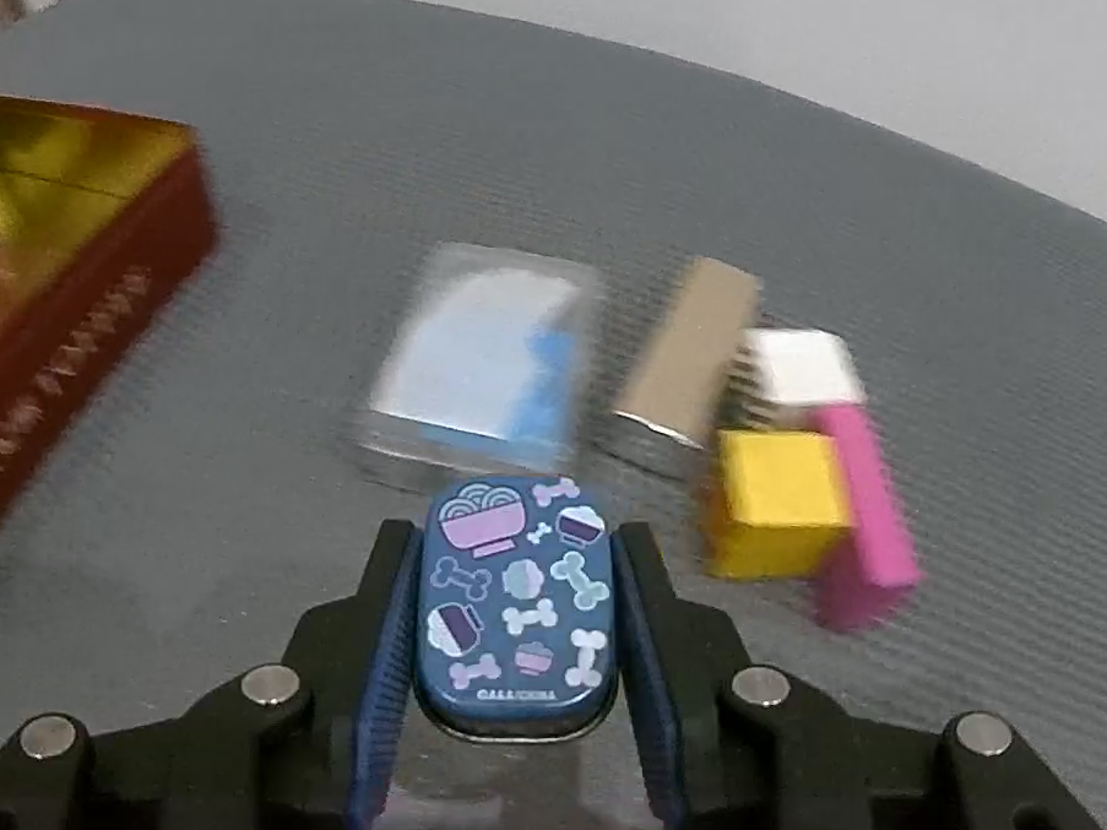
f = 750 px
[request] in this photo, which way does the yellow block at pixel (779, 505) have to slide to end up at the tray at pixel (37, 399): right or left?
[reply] Left.
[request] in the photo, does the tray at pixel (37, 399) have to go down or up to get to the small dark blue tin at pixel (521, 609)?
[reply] Down.
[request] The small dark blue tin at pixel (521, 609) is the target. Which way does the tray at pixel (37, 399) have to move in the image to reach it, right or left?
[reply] Right.
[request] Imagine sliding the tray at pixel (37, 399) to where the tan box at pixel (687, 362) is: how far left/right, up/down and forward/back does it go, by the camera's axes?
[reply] Right by 21 cm, up by 1 cm, forward by 2 cm.
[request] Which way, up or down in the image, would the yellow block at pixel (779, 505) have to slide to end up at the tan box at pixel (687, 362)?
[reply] Up.
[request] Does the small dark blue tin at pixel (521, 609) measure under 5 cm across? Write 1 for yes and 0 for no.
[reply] 1
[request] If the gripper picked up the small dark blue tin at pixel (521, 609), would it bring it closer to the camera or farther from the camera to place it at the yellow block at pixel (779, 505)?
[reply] Farther.
